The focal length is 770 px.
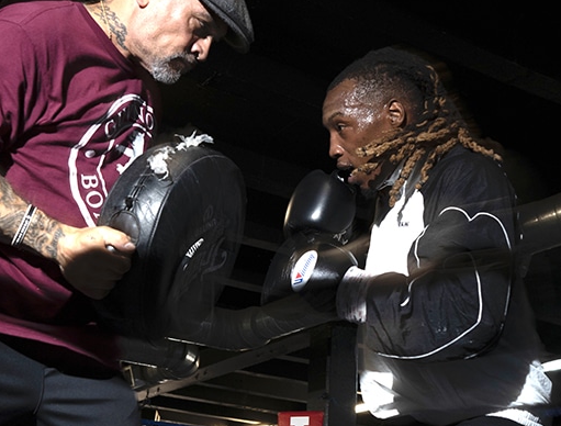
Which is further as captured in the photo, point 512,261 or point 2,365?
point 512,261

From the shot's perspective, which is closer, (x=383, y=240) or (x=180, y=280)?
(x=180, y=280)

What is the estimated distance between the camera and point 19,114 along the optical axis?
3.84 ft

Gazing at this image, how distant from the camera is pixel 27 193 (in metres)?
1.19

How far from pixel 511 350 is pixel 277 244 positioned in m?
3.75

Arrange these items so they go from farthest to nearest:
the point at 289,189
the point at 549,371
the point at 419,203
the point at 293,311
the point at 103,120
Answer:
the point at 549,371 → the point at 293,311 → the point at 289,189 → the point at 419,203 → the point at 103,120

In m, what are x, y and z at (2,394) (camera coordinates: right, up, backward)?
(-0.40, -0.26, -1.08)

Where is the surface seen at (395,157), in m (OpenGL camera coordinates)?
(0.26, 0.12, -1.75)

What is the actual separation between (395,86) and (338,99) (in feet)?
0.45

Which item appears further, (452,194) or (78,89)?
(452,194)

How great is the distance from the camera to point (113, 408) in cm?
120

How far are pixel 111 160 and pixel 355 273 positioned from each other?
0.62 meters

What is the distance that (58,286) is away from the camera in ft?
3.79

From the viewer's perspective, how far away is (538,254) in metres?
4.84

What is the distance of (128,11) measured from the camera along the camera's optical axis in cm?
136

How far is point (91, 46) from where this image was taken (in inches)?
50.0

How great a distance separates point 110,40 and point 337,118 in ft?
2.19

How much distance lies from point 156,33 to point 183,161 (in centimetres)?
28

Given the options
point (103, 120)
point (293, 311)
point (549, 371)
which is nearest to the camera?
point (103, 120)

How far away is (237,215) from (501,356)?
1.90 ft

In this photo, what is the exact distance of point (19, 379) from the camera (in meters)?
1.10

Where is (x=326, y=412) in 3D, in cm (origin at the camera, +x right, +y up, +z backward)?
(34, -147, -565)

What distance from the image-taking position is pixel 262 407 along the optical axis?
1052cm
